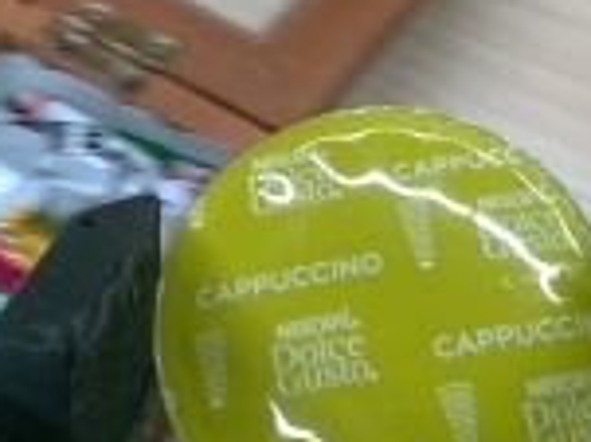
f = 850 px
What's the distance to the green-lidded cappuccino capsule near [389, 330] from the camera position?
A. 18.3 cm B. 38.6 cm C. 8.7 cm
C
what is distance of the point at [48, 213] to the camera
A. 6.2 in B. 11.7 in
A
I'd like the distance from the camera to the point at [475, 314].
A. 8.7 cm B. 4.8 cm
A
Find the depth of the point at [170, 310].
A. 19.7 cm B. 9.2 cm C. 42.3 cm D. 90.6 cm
B
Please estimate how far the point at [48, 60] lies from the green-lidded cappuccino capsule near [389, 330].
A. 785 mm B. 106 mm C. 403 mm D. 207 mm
B
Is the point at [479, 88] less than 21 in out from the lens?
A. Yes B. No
A
